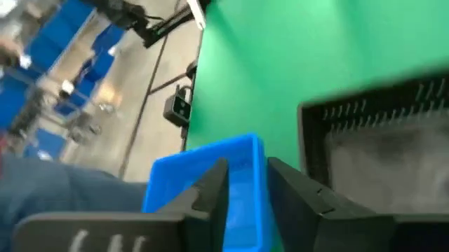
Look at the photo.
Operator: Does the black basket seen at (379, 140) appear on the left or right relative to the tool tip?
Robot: right
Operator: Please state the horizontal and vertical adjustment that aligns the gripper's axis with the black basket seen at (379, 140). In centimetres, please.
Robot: right 14.2 cm, down 3.5 cm
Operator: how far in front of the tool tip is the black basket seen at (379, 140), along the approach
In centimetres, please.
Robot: 11.1 cm
